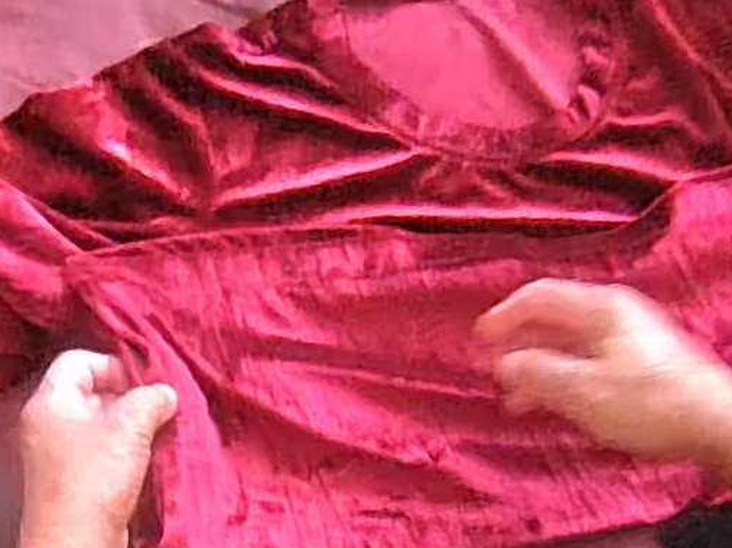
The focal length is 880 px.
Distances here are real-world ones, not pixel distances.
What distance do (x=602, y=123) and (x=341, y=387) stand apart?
0.761 feet

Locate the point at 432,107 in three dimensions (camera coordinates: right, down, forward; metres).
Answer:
(0.042, -0.100, 0.567)

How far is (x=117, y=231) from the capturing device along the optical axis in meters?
0.548

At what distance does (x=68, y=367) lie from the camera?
478mm

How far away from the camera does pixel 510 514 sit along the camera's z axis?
510mm

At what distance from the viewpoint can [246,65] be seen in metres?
0.574

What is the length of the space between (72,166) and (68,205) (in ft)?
0.082

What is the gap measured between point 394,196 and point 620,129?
0.481 feet

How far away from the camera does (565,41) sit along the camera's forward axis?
58.1 cm

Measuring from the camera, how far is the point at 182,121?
57.1 cm

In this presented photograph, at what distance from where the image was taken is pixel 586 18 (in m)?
0.580

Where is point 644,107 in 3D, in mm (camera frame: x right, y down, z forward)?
(177, -103, 576)

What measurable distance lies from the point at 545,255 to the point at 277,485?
21.1cm

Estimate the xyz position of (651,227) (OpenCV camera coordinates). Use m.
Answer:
(0.170, -0.026, 0.529)

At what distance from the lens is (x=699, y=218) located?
53.1 cm

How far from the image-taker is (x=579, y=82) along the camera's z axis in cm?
57.7

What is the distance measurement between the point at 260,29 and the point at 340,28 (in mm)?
51
